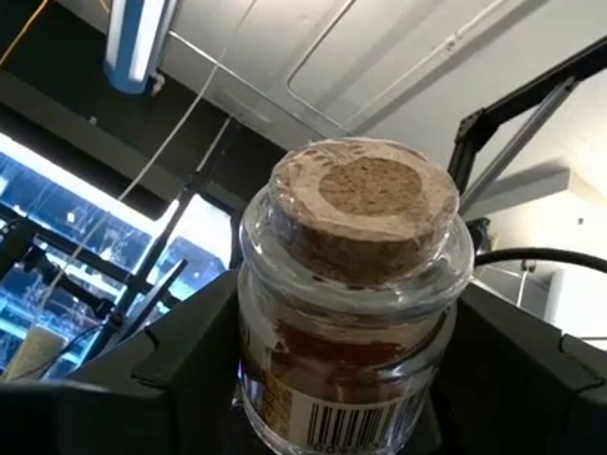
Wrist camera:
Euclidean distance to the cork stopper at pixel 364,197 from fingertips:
4 cm
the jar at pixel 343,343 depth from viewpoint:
8 cm
